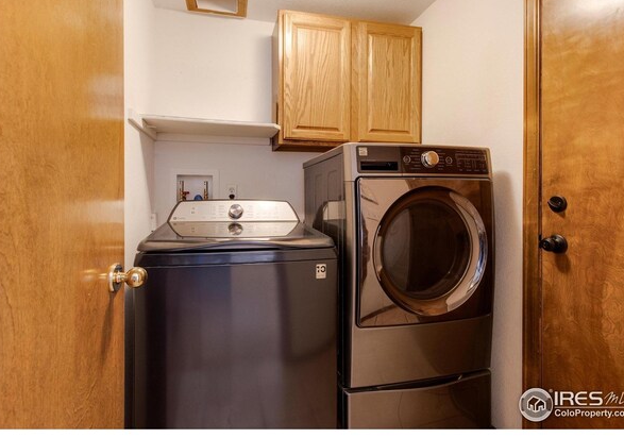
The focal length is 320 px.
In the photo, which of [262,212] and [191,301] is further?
[262,212]

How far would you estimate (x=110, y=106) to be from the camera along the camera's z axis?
2.67 feet

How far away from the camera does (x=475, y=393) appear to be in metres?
1.49

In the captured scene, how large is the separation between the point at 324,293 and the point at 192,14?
1946 millimetres

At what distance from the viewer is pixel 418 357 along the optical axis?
141 centimetres

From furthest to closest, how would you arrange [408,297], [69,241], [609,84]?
[408,297], [609,84], [69,241]

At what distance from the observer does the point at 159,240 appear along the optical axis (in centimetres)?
120

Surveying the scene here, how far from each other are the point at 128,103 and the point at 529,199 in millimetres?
1739

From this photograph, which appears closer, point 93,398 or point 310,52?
point 93,398

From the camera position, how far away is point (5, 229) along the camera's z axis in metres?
0.45

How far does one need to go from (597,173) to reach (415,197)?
2.00ft

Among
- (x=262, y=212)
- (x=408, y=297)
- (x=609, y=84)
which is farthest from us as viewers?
(x=262, y=212)

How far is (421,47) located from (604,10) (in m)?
1.06

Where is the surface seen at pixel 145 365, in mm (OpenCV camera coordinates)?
(-602, 526, 1158)

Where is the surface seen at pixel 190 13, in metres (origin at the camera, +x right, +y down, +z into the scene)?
(-0.77, -1.31, 2.01)

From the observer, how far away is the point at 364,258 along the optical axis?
1318 millimetres

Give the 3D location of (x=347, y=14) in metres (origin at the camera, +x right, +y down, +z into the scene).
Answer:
(0.22, -1.30, 2.02)

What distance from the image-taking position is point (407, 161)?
1.38m

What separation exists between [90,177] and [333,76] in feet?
4.99

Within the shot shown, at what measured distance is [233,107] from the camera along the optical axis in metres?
2.10

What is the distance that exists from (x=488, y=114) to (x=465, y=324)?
1.00 meters

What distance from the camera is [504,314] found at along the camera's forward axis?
149 centimetres

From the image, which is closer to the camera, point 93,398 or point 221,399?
point 93,398
